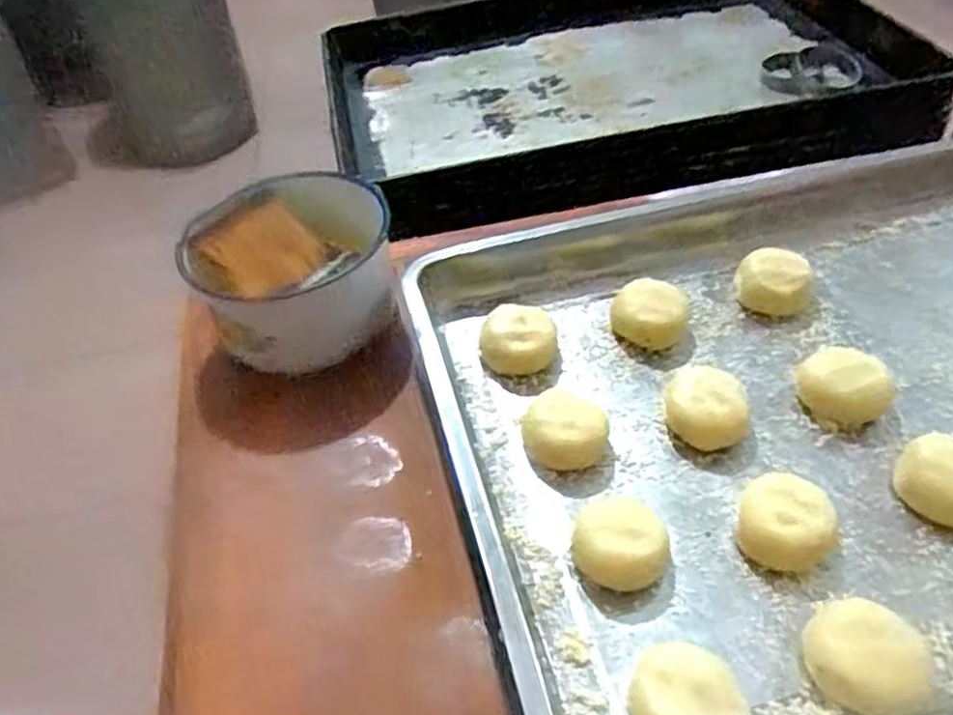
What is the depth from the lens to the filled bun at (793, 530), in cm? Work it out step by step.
Edge pixels: (786, 472), (786, 576)
Actual size across the line of sight ≈ 5.7 cm
Apparent size = 576 - 472 = 104 px
Focal length ≈ 770 px
Depth = focal length × actual size / apparent size = 770 × 5.7 / 104 = 42.2 cm
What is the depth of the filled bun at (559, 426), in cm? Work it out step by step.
Edge pixels: (520, 430), (609, 430)
Actual size across the line of sight ≈ 5.6 cm
Apparent size = 609 - 520 = 89 px
Depth = focal length × actual size / apparent size = 770 × 5.6 / 89 = 48.4 cm
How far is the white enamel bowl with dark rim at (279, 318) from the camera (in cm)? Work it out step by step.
Edge pixels: (179, 274), (395, 274)
Actual size across the line of sight ≈ 16.1 cm
Apparent size = 395 - 179 = 216 px
Depth = focal length × actual size / apparent size = 770 × 16.1 / 216 = 57.4 cm
